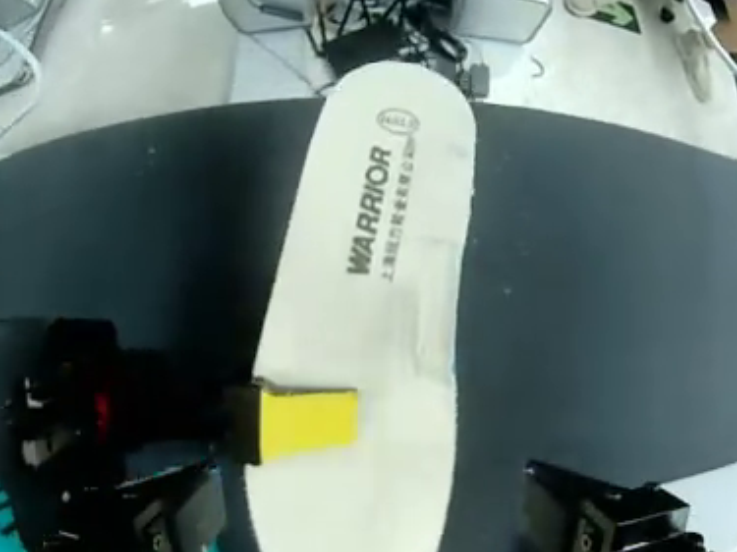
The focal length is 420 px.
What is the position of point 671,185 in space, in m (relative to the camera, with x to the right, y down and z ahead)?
(0.295, -0.100, 0.325)

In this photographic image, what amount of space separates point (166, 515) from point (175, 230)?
0.984 ft

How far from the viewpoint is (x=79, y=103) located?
1.079 metres

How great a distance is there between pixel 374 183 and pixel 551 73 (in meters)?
1.206

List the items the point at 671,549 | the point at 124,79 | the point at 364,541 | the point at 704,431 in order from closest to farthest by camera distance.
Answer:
the point at 671,549 < the point at 364,541 < the point at 704,431 < the point at 124,79

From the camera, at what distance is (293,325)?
0.151 metres

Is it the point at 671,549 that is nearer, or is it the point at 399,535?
the point at 671,549

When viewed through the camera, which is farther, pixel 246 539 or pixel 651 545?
pixel 246 539

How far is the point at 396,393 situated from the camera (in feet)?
0.501

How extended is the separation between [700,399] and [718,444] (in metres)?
0.079

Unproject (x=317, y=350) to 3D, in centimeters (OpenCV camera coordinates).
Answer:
(-1.9, 2.8, 15.2)

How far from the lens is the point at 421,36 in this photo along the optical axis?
967mm

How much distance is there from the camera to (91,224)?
33.4 centimetres

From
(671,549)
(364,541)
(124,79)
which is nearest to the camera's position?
(671,549)

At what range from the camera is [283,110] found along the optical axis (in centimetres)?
33.1

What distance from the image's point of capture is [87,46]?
1086mm

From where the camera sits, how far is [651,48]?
1.068 metres

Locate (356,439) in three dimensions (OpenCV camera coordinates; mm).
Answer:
(-5, 62, 150)

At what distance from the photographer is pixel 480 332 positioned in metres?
0.327

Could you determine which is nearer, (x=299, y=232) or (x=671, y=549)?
(x=671, y=549)

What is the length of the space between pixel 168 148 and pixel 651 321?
1.546 feet

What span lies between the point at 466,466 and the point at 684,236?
0.311 m

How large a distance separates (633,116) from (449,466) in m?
1.354
